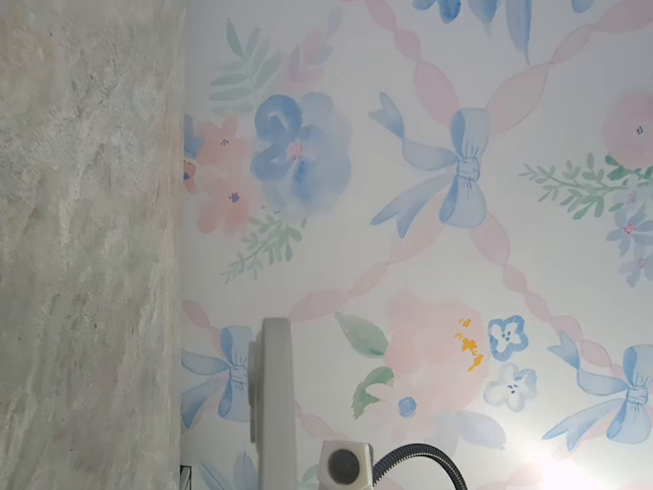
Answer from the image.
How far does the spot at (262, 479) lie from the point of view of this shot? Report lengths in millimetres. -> Approximately 80mm
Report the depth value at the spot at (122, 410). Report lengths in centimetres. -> Approximately 32.7cm
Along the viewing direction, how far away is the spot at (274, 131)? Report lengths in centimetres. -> Approximately 60.5cm
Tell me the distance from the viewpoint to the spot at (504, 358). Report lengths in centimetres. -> Approximately 66.2cm
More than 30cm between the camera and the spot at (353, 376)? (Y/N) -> Y
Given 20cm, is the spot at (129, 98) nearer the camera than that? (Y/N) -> N
